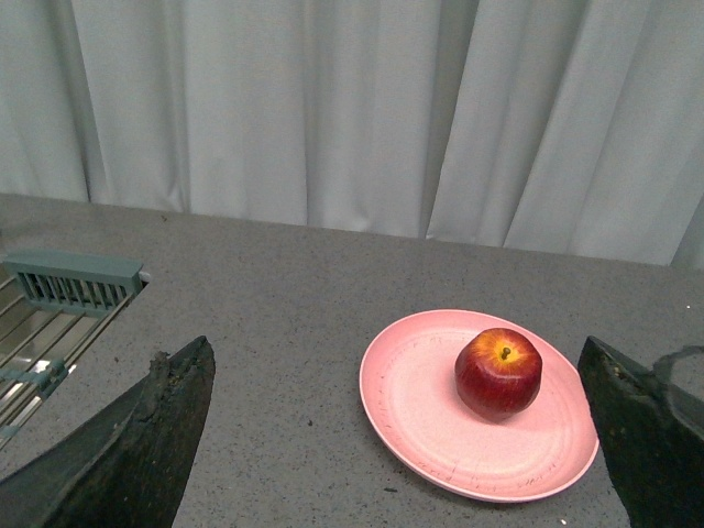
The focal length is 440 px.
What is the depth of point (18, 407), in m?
0.445
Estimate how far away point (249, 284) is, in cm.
59.6
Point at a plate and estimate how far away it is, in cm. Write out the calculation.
Pixel: (521, 459)
Edges: (367, 349), (590, 461)
Size in the image = sqrt((590 - 367)**2 + (461 - 349)**2) = 250 px
Real size ~ 22.2 cm
Distance from the camera = focal length * real size / size in the image = 440 * 22.2 / 250 = 39.1 cm
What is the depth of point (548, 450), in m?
0.397
